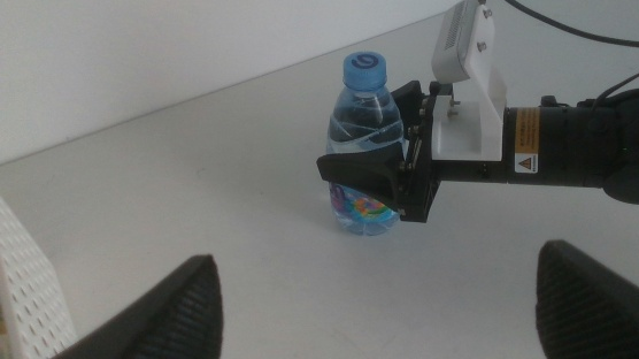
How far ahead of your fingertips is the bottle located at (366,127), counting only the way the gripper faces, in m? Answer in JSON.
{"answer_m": 0.254}

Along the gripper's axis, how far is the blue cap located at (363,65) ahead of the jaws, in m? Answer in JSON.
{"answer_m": 0.252}

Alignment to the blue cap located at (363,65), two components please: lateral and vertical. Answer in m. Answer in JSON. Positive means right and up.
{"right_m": -0.006, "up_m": 0.001}

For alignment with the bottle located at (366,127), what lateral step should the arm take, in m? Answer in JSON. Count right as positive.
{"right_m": -0.005}

